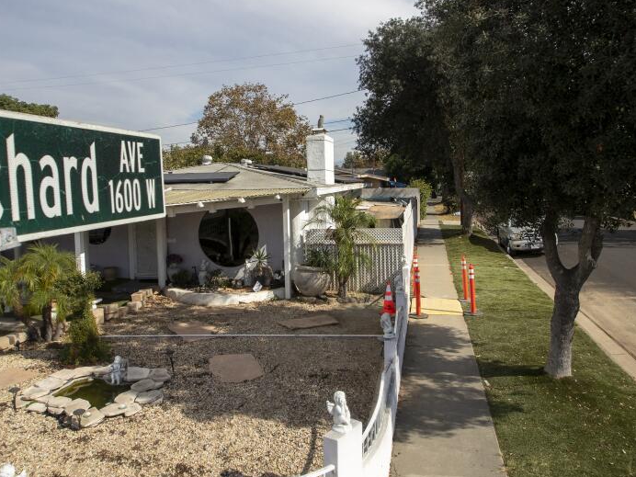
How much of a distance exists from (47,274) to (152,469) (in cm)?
444

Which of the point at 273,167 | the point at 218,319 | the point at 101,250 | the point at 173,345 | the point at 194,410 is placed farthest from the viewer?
the point at 273,167

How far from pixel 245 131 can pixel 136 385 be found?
97.0 ft

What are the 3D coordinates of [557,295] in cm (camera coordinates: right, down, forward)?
(325, 76, 735)

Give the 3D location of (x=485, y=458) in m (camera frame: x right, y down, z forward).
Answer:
(1.66, 2.17, 5.47)

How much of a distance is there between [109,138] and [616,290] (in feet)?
45.5

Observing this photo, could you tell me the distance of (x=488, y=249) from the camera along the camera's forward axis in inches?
836

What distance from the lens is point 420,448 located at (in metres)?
5.67

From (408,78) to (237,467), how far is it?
21679mm

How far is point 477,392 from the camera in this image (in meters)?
7.08

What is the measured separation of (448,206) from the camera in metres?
50.1

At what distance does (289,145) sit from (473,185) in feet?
96.8

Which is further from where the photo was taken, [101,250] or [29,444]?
[101,250]

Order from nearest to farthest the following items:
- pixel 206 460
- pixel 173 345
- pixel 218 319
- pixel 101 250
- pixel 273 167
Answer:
pixel 206 460 < pixel 173 345 < pixel 218 319 < pixel 101 250 < pixel 273 167

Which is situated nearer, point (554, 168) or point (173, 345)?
point (554, 168)

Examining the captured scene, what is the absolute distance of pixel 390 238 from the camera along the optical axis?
12596mm

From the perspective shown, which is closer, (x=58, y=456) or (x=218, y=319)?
(x=58, y=456)

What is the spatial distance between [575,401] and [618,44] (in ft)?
13.9

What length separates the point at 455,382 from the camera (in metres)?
7.43

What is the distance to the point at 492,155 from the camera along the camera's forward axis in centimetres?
664

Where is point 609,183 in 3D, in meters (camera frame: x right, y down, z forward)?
(2.90, -0.56, 5.31)

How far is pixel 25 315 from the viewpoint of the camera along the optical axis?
8.69m

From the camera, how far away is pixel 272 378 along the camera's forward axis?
288 inches
